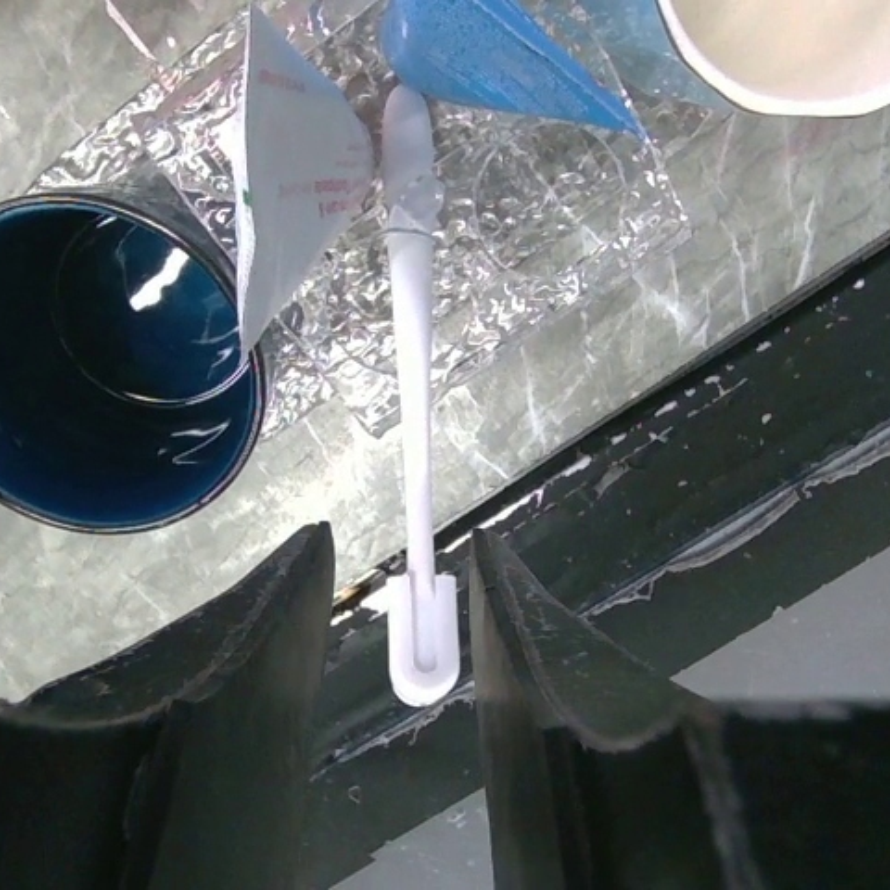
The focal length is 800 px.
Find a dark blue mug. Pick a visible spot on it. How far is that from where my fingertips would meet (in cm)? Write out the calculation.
Where the fingertips would meet: pixel (400, 544), depth: about 14.9 cm
Dark blue mug: pixel (84, 384), depth: about 27.0 cm
Forward = object depth - fingertip depth = 27.0 - 14.9 = 12.1 cm
Right of the fingertips: about -11.2 cm
Down from the fingertips: about -4.0 cm
Distance = sqrt(forward^2 + right^2 + down^2) = sqrt(12.1^2 + (-11.2)^2 + (-4.0)^2) = 17.0 cm
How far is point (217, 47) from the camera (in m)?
0.25
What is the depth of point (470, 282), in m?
0.28
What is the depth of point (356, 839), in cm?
38.7
